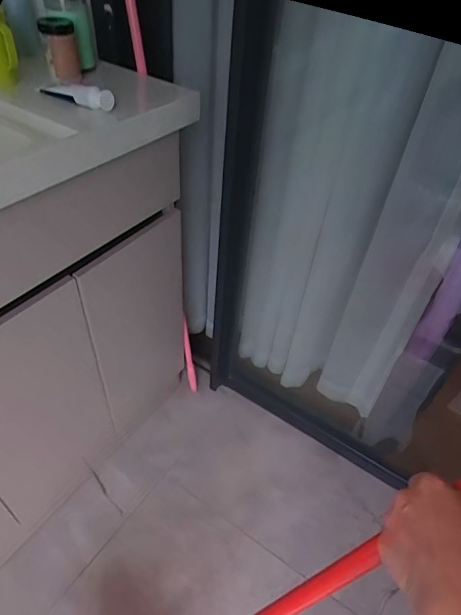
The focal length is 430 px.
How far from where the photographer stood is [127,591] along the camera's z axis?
0.982 m

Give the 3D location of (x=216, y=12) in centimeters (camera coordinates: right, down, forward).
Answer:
(-2.9, -63.0, 95.7)

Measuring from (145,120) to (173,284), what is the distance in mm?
566

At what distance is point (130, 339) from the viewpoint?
127.9 cm

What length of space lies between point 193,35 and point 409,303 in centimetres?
100.7

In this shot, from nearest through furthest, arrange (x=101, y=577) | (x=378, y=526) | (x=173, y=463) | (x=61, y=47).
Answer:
(x=61, y=47)
(x=101, y=577)
(x=378, y=526)
(x=173, y=463)

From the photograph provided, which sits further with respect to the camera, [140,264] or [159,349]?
[159,349]

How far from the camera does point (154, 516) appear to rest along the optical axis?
3.675ft

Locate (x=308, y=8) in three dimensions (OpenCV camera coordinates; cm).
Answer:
(14.3, -54.3, 81.0)

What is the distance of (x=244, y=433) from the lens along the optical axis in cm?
130.5

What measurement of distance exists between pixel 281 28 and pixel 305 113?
0.283m

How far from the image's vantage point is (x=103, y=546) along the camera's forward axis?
41.37 inches

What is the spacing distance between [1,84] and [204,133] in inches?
17.99

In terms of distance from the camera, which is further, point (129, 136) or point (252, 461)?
point (252, 461)

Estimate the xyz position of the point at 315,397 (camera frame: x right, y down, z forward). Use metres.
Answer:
(0.269, 0.287, 1.344)

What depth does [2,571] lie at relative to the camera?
1.028m

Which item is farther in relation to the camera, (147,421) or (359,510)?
(147,421)

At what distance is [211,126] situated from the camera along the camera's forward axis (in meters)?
1.060

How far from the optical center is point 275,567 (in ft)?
3.460

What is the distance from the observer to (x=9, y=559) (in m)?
1.042

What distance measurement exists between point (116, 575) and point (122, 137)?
0.965 metres

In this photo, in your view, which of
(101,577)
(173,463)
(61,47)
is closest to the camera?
(61,47)

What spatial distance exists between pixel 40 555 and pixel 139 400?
463 mm
